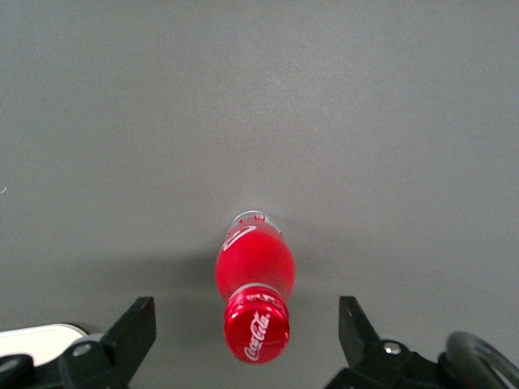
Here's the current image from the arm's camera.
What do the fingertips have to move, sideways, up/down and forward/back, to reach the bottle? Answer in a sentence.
The fingertips will meet the bottle after a gripper-frame move of 0.006 metres to the right, 0.016 metres up and 0.003 metres back.
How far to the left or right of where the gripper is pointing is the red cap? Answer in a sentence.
Seen from the wrist camera, the red cap is offset from the fingertips by 0.008 metres to the right.
